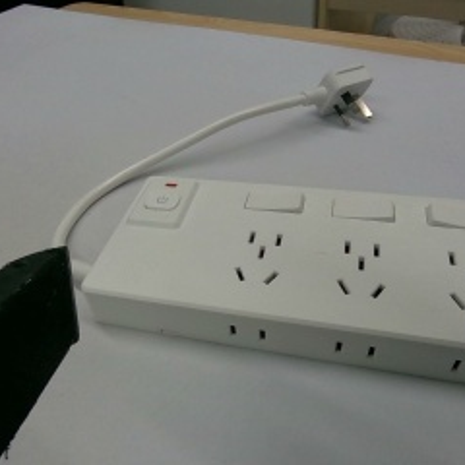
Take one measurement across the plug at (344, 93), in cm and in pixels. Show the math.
Real size ≈ 3.8 cm
Opposite edges: (344, 68), (344, 123)
Size in the image = 123 - 68 = 55 px
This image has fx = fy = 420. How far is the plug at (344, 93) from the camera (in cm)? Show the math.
Distance from the camera = focal length * real size / size in the image = 420 * 3.8 / 55 = 29.0 cm
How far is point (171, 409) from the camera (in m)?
0.168
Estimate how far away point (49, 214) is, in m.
0.265
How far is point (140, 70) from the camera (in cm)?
41.9
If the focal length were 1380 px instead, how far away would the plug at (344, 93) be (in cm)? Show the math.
Distance from the camera = focal length * real size / size in the image = 1380 * 3.8 / 55 = 95.3 cm
